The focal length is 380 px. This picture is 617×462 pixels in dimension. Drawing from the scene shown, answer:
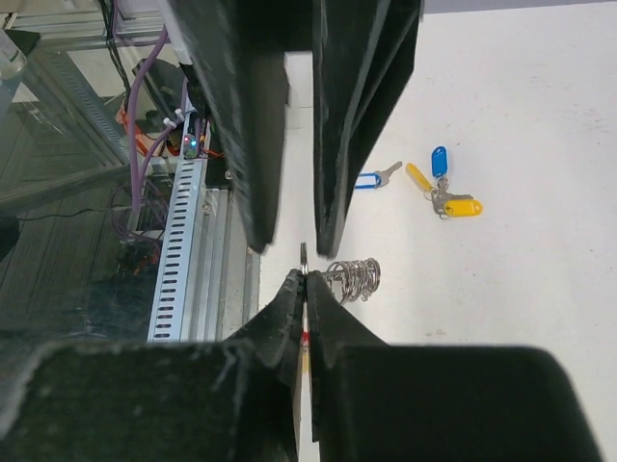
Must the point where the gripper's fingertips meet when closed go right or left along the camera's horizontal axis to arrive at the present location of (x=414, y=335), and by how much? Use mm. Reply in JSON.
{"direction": "right", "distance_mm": 115}

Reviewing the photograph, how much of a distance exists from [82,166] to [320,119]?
1078mm

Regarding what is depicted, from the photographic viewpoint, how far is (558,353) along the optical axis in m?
0.392

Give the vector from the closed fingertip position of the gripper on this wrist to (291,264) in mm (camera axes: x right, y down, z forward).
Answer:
(-21, 19, 306)

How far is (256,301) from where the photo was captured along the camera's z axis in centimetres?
43.8

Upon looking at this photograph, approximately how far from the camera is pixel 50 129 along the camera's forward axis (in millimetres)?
802

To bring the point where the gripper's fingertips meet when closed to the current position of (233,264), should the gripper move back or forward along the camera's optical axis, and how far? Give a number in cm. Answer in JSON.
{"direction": "forward", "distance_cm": 31.1}

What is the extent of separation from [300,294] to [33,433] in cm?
8.9

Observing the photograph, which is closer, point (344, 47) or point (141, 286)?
point (344, 47)

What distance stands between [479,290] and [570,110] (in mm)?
322

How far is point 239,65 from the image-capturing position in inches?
3.65

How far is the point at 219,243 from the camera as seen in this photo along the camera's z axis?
475 millimetres

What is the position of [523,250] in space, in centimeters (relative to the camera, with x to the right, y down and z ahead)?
(25.5, 2.0, 44.5)

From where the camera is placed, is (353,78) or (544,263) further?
(544,263)

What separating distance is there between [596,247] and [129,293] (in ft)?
1.844

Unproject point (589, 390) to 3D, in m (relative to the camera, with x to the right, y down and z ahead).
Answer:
(0.283, 0.159, 0.375)

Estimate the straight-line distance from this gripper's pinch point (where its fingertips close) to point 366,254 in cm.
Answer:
31.4

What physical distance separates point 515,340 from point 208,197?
0.407 m

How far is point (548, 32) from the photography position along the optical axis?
61.0 centimetres

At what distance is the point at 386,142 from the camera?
52.9 centimetres

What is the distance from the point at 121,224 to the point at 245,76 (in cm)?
108.0

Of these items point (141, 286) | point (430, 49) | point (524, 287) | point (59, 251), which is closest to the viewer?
point (524, 287)

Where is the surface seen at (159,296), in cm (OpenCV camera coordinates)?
(-18.0, 7.6, 44.9)

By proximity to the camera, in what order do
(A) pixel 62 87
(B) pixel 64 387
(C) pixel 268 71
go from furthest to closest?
(A) pixel 62 87
(C) pixel 268 71
(B) pixel 64 387

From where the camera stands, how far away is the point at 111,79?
815 mm

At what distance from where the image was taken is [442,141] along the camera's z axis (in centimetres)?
52.4

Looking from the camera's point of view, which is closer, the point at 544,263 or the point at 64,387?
the point at 64,387
